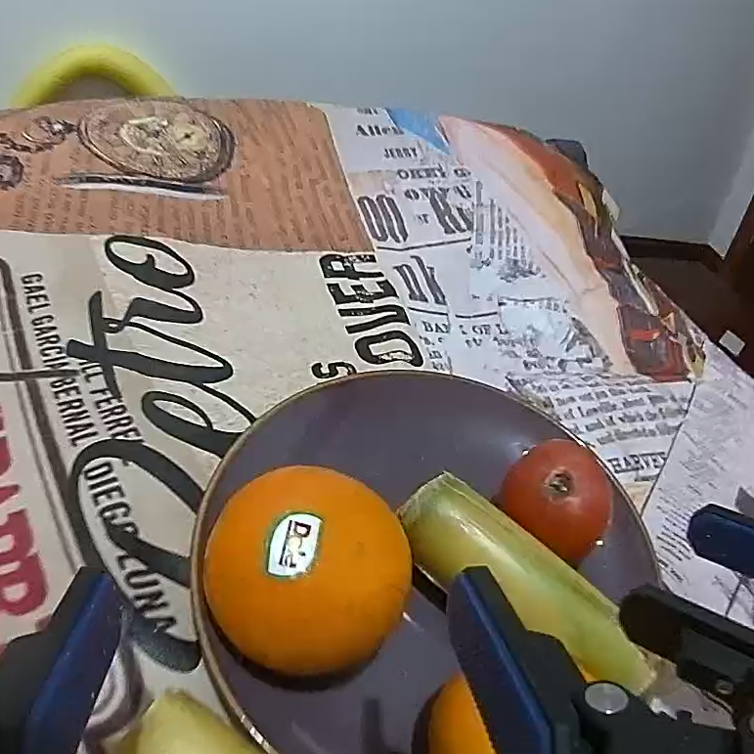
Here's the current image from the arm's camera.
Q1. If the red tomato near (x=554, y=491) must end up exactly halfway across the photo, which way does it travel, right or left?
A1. Left

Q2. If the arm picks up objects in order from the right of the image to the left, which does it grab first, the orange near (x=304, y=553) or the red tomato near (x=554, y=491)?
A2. The red tomato

